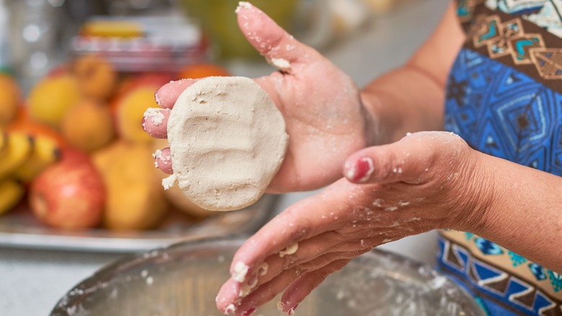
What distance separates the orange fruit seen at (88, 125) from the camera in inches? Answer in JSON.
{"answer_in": 40.1}
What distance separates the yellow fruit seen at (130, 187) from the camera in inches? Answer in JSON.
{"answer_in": 37.7}
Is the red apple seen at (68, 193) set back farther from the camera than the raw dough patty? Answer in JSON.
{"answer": true}
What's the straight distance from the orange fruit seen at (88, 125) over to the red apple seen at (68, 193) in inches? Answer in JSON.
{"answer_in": 4.2}
